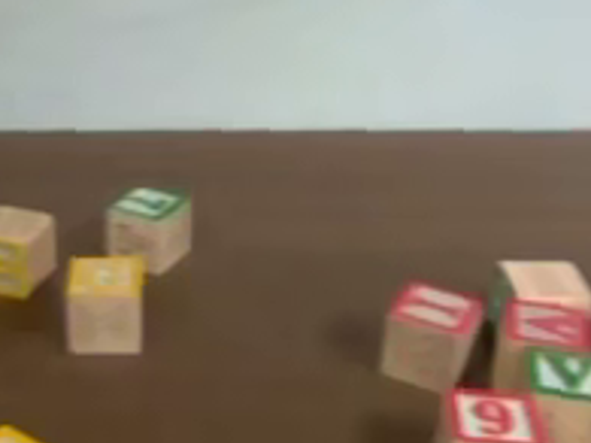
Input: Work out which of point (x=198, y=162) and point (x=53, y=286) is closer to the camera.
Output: point (x=53, y=286)
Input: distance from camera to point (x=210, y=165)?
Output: 594 millimeters
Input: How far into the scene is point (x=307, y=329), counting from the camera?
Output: 449 millimeters
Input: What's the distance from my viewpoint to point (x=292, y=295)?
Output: 474 millimeters
